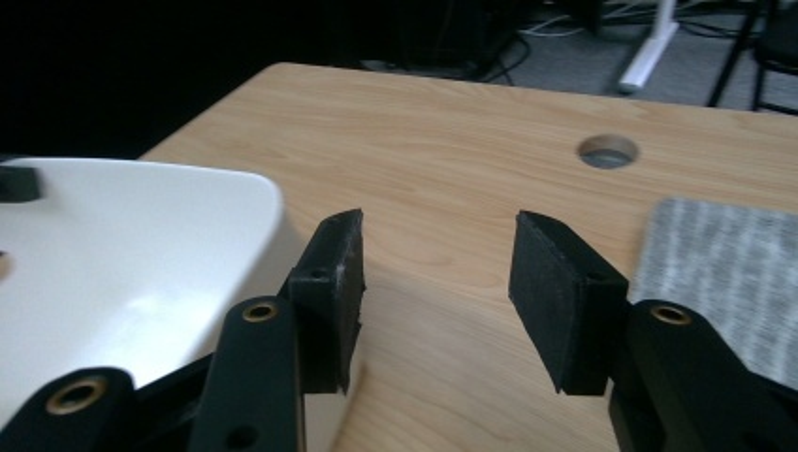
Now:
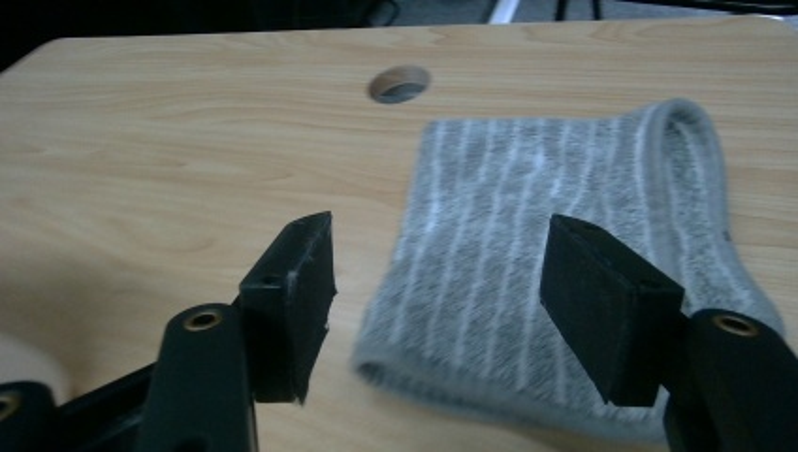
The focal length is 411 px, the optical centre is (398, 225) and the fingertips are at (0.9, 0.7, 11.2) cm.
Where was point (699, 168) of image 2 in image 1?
out of view
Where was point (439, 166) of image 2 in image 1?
[676, 238]
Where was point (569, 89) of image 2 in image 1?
[789, 183]
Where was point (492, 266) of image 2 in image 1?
[739, 333]
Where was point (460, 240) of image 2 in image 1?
[705, 305]
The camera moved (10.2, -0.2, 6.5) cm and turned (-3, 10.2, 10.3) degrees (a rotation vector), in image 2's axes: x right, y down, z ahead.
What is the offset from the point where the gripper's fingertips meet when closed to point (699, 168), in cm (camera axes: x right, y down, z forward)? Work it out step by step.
In image 1: out of view, so can't triangulate
Estimated depth ≈ 17.7 cm
Right of the camera = (x − centre x) × depth ÷ focal length = (699 − 398) × 17.7 ÷ 411 = 13.0 cm
Down from the camera = (y − centre y) × depth ÷ focal length = (168 − 225) × 17.7 ÷ 411 = -2.5 cm
From the fingertips = (right, down, depth) − fingertips = (13.0, -2.5, 17.7) − (0.9, 0.7, 11.2) = (12.1, -3.2, 6.5) cm
Between the fingers? no
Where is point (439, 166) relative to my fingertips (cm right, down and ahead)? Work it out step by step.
In image 1: (676, 238)
Lens distortion: small
Without the rotation = (676, 238) rotated by (3, -10.2, -10.3) degrees = (577, 177)
Shift in x = 577 − 439 = 138 px
Pixels from centre = 577 − 398 = 179 px
Depth = (focal length × move right − pixels from centre × move ahead) ÷ shift = (411 × 10.2 − 179 × 6.5) ÷ 138 = (4192.2 − 1163.5) ÷ 138 = 3028.7 ÷ 138 = 21.9 cm
Right of the camera = (x − centre x) × depth ÷ focal length = (439 − 398) × 21.9 ÷ 411 = 2.2 cm
Down from the camera = (y − centre y) × depth ÷ focal length = (166 − 225) × 21.9 ÷ 411 = -3.1 cm
From the fingertips = (right, down, depth) − fingertips = (2.2, -3.1, 21.9) − (0.9, 0.7, 11.2) = (1.3, -3.8, 10.7) cm
Between the fingers? no
